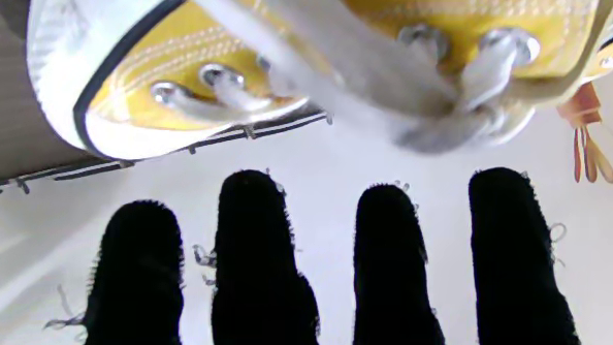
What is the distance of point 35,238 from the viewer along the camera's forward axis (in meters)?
0.435

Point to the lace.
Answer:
(367, 83)

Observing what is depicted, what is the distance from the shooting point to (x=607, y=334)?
466 millimetres

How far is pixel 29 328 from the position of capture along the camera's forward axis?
1.371ft

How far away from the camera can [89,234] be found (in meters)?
0.445

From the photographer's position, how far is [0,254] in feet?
1.397

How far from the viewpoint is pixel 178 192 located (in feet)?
1.534

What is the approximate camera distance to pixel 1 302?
418 millimetres

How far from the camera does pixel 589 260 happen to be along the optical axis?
1.583 ft
